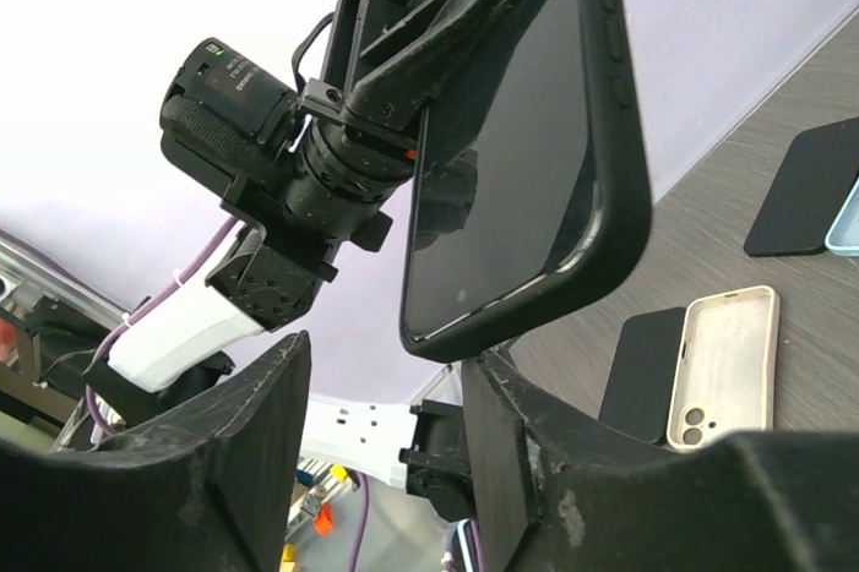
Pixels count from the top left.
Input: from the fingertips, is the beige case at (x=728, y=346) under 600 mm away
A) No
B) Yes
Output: B)
